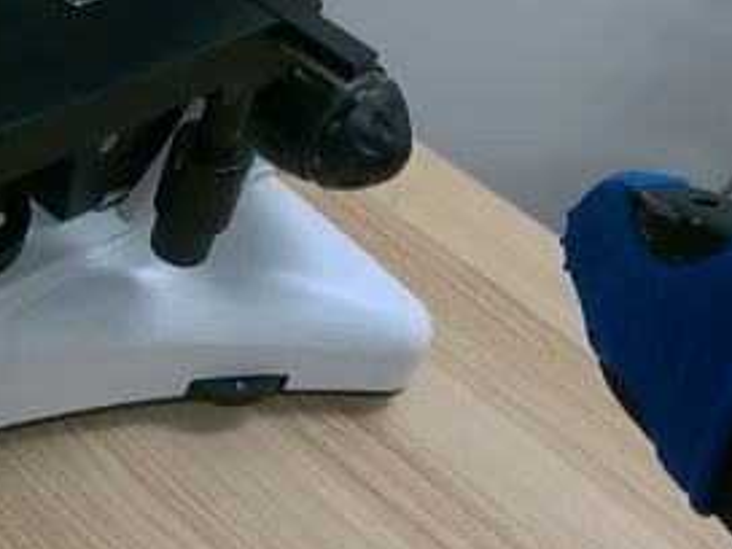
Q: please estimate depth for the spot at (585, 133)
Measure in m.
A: Roughly 1.545 meters
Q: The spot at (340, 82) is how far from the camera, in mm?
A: Roughly 304 millimeters
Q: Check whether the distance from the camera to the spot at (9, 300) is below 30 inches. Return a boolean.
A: True
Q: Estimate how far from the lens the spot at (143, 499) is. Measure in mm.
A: Roughly 397 millimeters
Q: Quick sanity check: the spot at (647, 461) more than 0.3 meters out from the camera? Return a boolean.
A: True
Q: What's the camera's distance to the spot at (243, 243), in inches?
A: Roughly 16.7 inches
